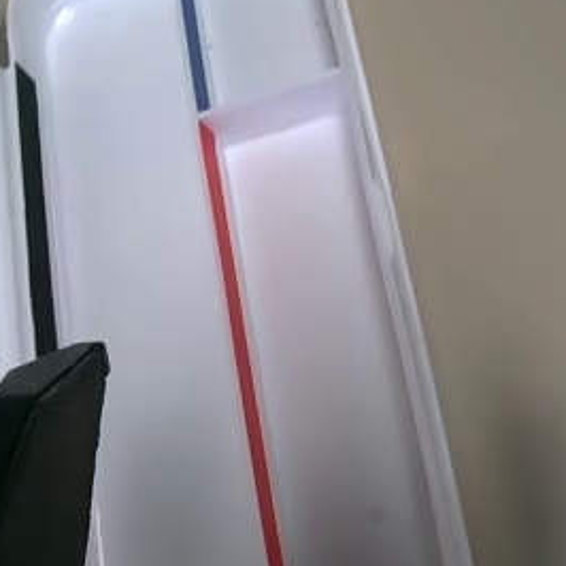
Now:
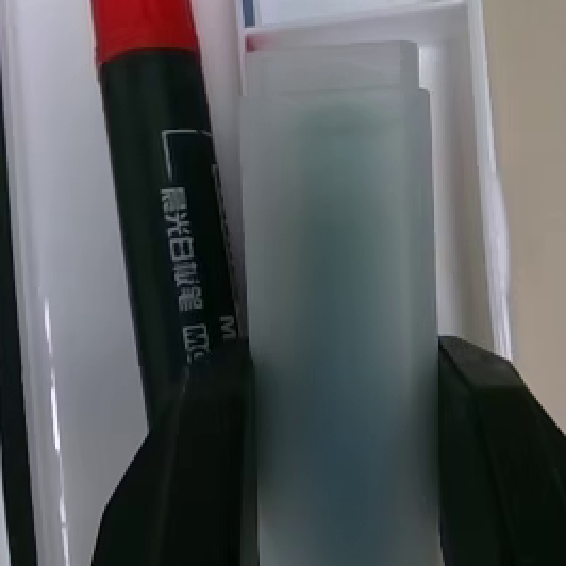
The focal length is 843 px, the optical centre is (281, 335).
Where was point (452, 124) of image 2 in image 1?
[353, 156]
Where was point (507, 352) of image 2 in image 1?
[412, 307]
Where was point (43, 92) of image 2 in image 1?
[70, 184]
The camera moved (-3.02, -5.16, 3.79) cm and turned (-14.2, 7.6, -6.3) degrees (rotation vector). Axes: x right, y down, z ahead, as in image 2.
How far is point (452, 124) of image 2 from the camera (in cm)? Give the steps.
Match in image 1: (353, 156)
Lens distortion: small
Corrected for the turn = (353, 156) rotated by (14.2, -7.6, 6.3) degrees = (275, -74)
Disparity in y = -74 - 124 = -198 px
Pixels from centre = -74 - 335 = -409 px
Depth = (focal length * move down - pixels from centre * move ahead) / disparity = (843 * (-5.16) - (-409) * 3.79) / (-198) = (-4349.88 - (-1550.11)) / (-198) = -2799.77 / (-198) = 14.1 cm
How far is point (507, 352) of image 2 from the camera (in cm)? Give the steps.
Match in image 1: (412, 307)
Lens distortion: small
Corrected for the turn = (412, 307) rotated by (14.2, -7.6, 6.3) degrees = (316, 102)
Disparity in y = 102 - 352 = -250 px
Pixels from centre = 102 - 335 = -233 px
Depth = (focal length * move down - pixels from centre * move ahead) / disparity = (843 * (-5.16) - (-233) * 3.79) / (-250) = (-4349.88 - (-883.07)) / (-250) = -3466.81 / (-250) = 13.9 cm
